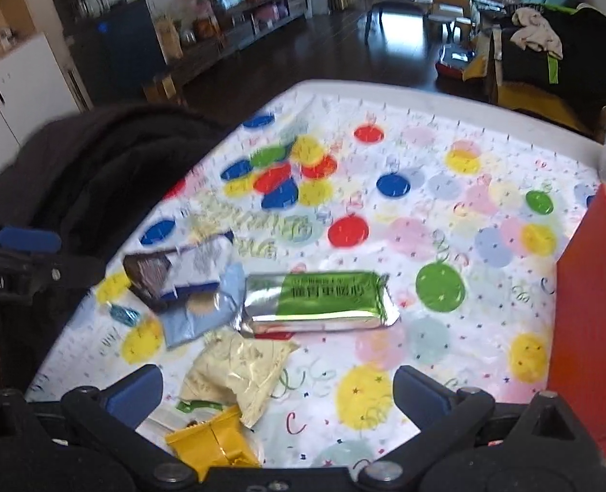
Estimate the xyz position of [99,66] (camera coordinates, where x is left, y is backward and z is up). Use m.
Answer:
(1.193, -1.728, 1.130)

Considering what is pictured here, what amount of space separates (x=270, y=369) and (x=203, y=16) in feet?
10.40

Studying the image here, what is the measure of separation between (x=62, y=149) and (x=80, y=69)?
2.05 metres

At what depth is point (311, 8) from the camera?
3.77 metres

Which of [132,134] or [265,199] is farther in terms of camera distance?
[132,134]

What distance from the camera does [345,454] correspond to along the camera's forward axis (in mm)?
214

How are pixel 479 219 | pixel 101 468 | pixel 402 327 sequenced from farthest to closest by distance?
pixel 479 219
pixel 402 327
pixel 101 468

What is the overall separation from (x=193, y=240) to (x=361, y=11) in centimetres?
458.6

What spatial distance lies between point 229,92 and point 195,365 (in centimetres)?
248.2

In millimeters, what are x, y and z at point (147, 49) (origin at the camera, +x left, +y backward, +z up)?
(954, -1898, 1286)

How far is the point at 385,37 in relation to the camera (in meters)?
3.02

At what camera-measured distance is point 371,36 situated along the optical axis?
3049 millimetres

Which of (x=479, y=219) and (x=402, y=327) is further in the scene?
(x=479, y=219)

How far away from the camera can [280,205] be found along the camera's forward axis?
38.6cm

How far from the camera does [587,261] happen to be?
8.72 inches

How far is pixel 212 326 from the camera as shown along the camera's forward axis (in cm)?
28.6

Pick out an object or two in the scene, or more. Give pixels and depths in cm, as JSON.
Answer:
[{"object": "yellow packet", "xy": [212, 441], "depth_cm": 19.8}, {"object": "cream bag", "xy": [238, 373], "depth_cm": 22.0}, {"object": "box", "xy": [586, 336], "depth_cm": 18.5}, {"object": "green foil bar", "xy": [318, 300], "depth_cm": 27.2}, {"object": "desk", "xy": [455, 116], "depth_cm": 49.1}]

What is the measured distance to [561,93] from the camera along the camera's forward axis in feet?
4.48
